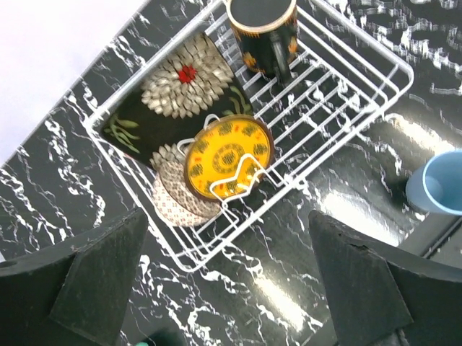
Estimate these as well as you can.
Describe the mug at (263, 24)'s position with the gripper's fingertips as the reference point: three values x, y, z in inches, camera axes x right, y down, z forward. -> (1.9, -9.3, 9.8)
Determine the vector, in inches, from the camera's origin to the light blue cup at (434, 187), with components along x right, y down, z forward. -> (12.1, 0.7, 16.7)
